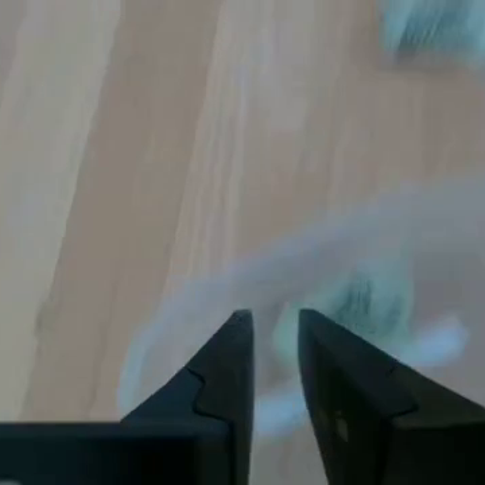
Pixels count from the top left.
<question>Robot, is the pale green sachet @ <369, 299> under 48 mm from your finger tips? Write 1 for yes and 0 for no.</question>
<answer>0</answer>
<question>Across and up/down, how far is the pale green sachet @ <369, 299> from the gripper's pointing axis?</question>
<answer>right: 42 mm, down: 20 mm</answer>
